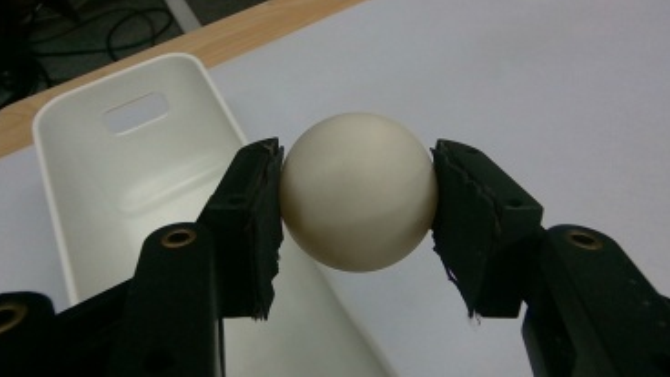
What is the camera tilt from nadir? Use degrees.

32

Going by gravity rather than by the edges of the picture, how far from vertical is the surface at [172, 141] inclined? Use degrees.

7

